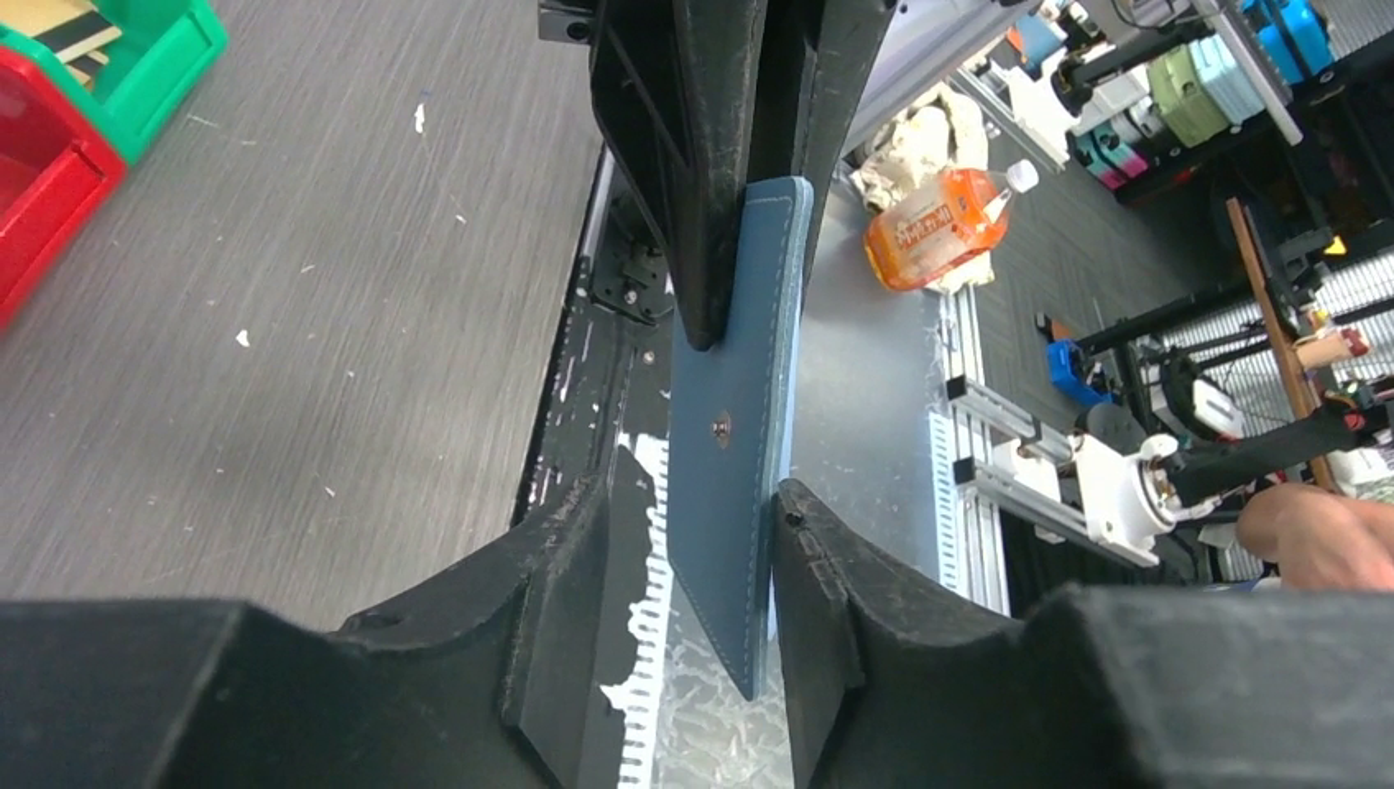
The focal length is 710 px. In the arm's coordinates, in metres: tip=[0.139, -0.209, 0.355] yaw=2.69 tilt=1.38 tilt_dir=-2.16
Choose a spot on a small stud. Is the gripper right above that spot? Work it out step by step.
Small stud: pixel (719, 428)
Where the gripper would land: (346, 655)
Offset right in the image ≈ 0.007 m
Offset up in the image ≈ 0.013 m
Image right, in the arm's axes = (cos(yaw), sin(yaw)) = (cos(2.69), sin(2.69)) = (-0.900, 0.436)
Image up, in the arm's axes = (-sin(yaw), cos(yaw)) = (-0.436, -0.900)
Move = offset right × image right + offset up × image up = 0.007 × (-0.900, 0.436) + 0.013 × (-0.436, -0.900) = (-0.012, -0.009) m
Goal = tip + move = (0.139, -0.209) + (-0.012, -0.009) = (0.127, -0.218) m
Distance to move = √((-0.012)² + (-0.009)²) = 0.015 m
Lined up (within 0.02 m)? 0.015 < 0.02, so yes
